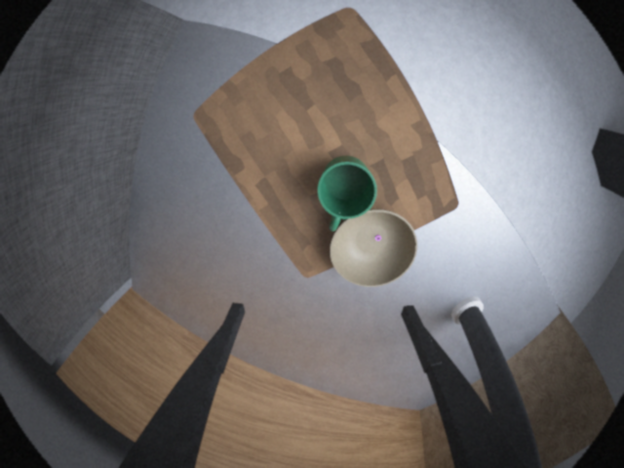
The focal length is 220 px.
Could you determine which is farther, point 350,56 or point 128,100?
point 128,100

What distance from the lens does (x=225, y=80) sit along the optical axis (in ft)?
0.965

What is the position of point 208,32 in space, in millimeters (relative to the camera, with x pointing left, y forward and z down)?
(193, 247, -375)

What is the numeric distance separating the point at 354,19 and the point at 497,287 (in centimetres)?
66.1

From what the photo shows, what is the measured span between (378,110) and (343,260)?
0.879 feet

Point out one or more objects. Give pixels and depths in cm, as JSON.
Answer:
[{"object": "mug", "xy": [346, 189], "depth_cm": 35.7}, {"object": "bowl", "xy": [370, 253], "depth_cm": 40.5}]

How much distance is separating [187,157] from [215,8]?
1.322 metres

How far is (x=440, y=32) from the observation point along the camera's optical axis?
0.667 metres

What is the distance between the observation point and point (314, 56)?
10.39 inches

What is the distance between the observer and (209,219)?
42.5 centimetres

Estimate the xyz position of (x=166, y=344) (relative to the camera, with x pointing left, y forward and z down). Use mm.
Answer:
(498, 559, 378)

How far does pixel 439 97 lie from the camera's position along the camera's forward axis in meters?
0.858

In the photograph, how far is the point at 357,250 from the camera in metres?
0.405

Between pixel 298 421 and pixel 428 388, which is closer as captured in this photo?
pixel 298 421

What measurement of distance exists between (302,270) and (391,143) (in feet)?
0.979

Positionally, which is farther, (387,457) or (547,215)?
(547,215)

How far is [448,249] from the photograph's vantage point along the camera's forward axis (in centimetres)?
38.3

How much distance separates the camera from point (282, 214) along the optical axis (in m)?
0.398
